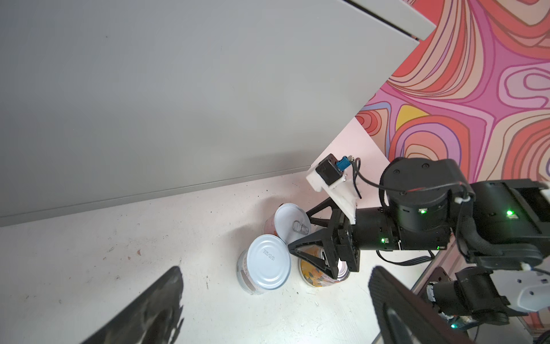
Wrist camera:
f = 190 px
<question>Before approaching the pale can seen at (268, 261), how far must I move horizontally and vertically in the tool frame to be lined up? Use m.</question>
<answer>left: 0.011, down: 0.164</answer>
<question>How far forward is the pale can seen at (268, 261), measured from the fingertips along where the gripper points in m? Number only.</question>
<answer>0.143</answer>
